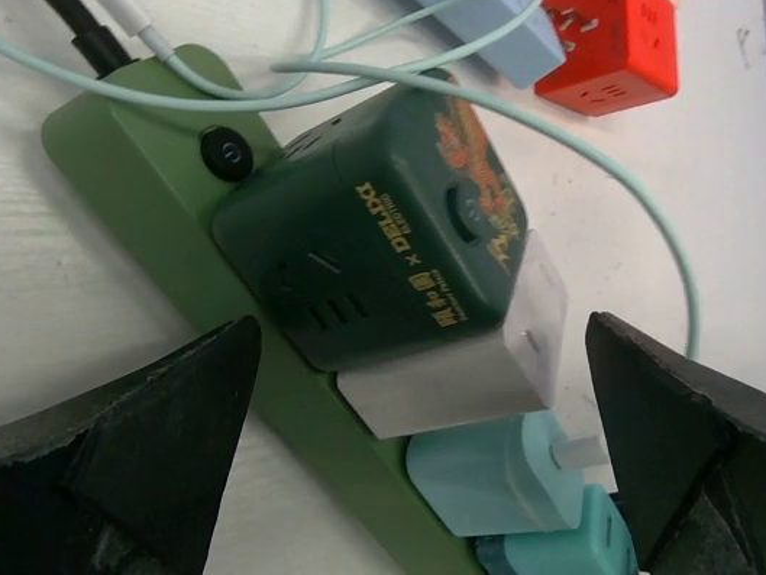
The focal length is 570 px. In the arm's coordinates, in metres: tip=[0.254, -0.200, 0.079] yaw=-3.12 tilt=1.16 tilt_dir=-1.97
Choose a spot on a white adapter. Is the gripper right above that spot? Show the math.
White adapter: at (493, 375)
Spot straight below the gripper: (424, 325)
Gap right in the image ≈ 0.008 m
Gap up in the image ≈ -0.012 m
Image right, in the arm's axes = (cos(yaw), sin(yaw)) = (cos(-3.12), sin(-3.12)) = (-1.000, -0.022)
Image up, in the arm's axes = (-sin(yaw), cos(yaw)) = (0.022, -1.000)
Move = gap right · image right + gap up · image up = 0.008 · (-1.000, -0.022) + (-0.012) · (0.022, -1.000) = (-0.008, 0.012) m
Goal = tip + move = (0.254, -0.200) + (-0.008, 0.012) = (0.246, -0.188) m
Distance to move = √((-0.008)² + 0.012²) = 0.014 m
Lined up (within 0.02 m)? 0.014 < 0.02, so yes
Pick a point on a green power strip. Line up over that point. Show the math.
Green power strip: at (129, 155)
Spot straight below the gripper: (424, 325)
Gap right in the image ≈ -0.065 m
Gap up in the image ≈ 0.040 m
Image right, in the arm's axes = (cos(yaw), sin(yaw)) = (cos(-3.12), sin(-3.12)) = (-1.000, -0.022)
Image up, in the arm's axes = (-sin(yaw), cos(yaw)) = (0.022, -1.000)
Move = gap right · image right + gap up · image up = -0.065 · (-1.000, -0.022) + 0.040 · (0.022, -1.000) = (0.066, -0.039) m
Goal = tip + move = (0.254, -0.200) + (0.066, -0.039) = (0.320, -0.239) m
Distance to move = √(0.066² + (-0.039)²) = 0.077 m
Lined up to begin with (within 0.02 m)? 0.077 ≥ 0.02, so no
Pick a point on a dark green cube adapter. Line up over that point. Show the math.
Dark green cube adapter: at (377, 241)
Spot straight below the gripper: (424, 325)
Gap right in the image ≈ -0.025 m
Gap up in the image ≈ 0.019 m
Image right, in the arm's axes = (cos(yaw), sin(yaw)) = (cos(-3.12), sin(-3.12)) = (-1.000, -0.022)
Image up, in the arm's axes = (-sin(yaw), cos(yaw)) = (0.022, -1.000)
Move = gap right · image right + gap up · image up = -0.025 · (-1.000, -0.022) + 0.019 · (0.022, -1.000) = (0.025, -0.018) m
Goal = tip + move = (0.254, -0.200) + (0.025, -0.018) = (0.279, -0.218) m
Distance to move = √(0.025² + (-0.018)²) = 0.031 m
Lined up to begin with (within 0.02 m)? 0.031 ≥ 0.02, so no
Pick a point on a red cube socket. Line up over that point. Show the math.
Red cube socket: at (611, 18)
Spot straight below the gripper: (424, 325)
Gap right in the image ≈ 0.142 m
Gap up in the image ≈ 0.152 m
Image right, in the arm's axes = (cos(yaw), sin(yaw)) = (cos(-3.12), sin(-3.12)) = (-1.000, -0.022)
Image up, in the arm's axes = (-sin(yaw), cos(yaw)) = (0.022, -1.000)
Move = gap right · image right + gap up · image up = 0.142 · (-1.000, -0.022) + 0.152 · (0.022, -1.000) = (-0.139, -0.155) m
Goal = tip + move = (0.254, -0.200) + (-0.139, -0.155) = (0.115, -0.355) m
Distance to move = √((-0.139)² + (-0.155)²) = 0.208 m
Lined up to begin with (within 0.02 m)? 0.208 ≥ 0.02, so no
